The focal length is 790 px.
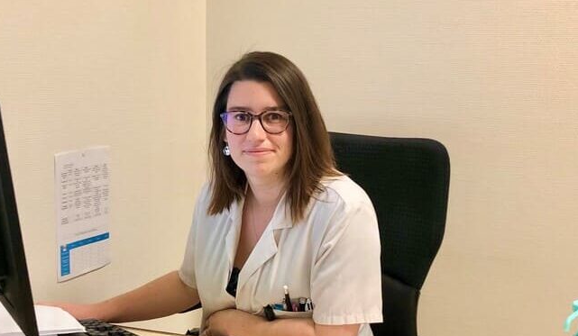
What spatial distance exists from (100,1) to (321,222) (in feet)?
2.69

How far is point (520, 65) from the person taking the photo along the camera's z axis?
2.33m

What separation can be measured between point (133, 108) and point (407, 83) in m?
0.84

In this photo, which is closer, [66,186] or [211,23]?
[66,186]

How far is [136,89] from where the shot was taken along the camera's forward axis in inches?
86.2

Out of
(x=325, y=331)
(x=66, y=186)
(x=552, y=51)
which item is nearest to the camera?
(x=325, y=331)

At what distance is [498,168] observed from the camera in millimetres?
2376

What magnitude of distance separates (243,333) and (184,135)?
1.00 m

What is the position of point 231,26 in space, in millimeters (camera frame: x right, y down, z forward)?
(-194, -472, 2641)

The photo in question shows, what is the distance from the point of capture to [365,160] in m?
2.07

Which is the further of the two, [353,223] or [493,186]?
[493,186]

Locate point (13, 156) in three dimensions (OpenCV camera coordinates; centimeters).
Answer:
(-61, -3, 170)

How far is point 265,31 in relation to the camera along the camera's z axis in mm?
2620

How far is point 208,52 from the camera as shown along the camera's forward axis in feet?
8.72

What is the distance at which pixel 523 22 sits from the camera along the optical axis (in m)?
2.31

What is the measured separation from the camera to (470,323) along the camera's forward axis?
247 cm

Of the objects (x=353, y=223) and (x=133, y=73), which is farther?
(x=133, y=73)

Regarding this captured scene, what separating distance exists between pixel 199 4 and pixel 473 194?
1067 mm

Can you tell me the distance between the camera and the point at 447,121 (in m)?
2.41

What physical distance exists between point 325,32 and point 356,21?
0.36ft

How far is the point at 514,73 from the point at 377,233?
0.87 m

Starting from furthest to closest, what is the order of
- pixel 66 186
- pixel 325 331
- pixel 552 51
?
pixel 552 51 > pixel 66 186 > pixel 325 331

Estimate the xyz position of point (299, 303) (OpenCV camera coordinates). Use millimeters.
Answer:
(23, 296, 1723)
